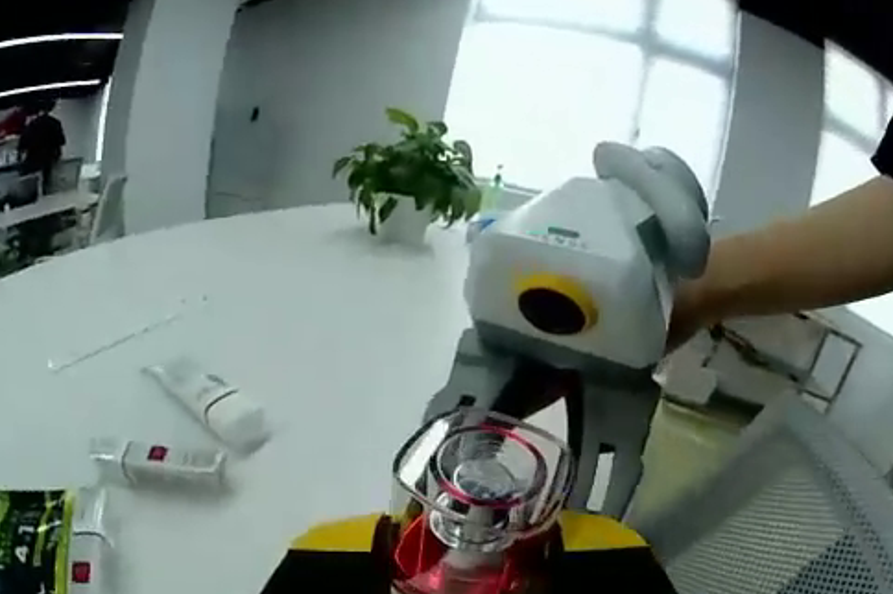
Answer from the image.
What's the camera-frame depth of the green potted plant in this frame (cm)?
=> Around 91.3 cm.
